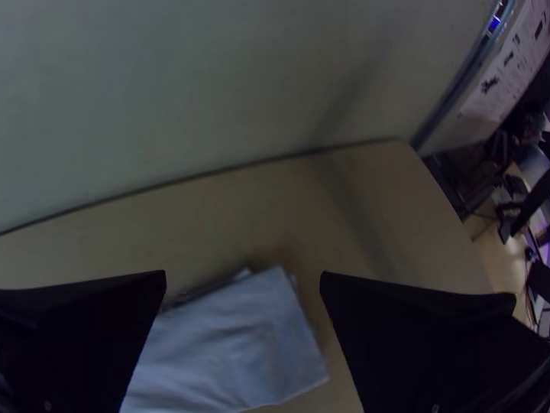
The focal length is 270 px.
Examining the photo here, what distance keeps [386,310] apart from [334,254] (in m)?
0.434

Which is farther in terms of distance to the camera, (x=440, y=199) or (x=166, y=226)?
(x=440, y=199)

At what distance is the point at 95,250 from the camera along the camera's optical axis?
1.184 ft

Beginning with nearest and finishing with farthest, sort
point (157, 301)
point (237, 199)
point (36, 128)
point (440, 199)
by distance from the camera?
point (157, 301) < point (36, 128) < point (237, 199) < point (440, 199)

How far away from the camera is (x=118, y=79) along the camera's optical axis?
0.270m

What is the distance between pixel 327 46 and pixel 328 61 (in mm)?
35

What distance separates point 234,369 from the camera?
0.330 m

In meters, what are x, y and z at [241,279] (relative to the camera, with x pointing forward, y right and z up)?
(0.408, -0.053, -0.117)

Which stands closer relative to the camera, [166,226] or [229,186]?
[166,226]

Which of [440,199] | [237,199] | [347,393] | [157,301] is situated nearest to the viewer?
[157,301]

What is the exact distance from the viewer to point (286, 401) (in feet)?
1.070

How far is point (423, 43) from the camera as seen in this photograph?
0.454 metres

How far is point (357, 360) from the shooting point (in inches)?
2.99

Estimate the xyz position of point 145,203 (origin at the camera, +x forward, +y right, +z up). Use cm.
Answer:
(43.5, -23.1, 0.7)

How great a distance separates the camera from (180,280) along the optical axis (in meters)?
0.384

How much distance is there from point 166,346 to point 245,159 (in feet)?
1.266

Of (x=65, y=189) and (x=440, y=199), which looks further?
(x=440, y=199)

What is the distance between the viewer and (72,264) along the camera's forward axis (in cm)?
33.3

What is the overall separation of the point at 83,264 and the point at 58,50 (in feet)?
1.078

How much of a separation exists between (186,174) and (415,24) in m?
0.586

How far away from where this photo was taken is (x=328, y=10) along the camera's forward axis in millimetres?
319

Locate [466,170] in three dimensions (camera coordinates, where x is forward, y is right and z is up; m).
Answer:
(2.396, 2.189, 0.401)

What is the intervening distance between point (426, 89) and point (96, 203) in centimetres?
87.5
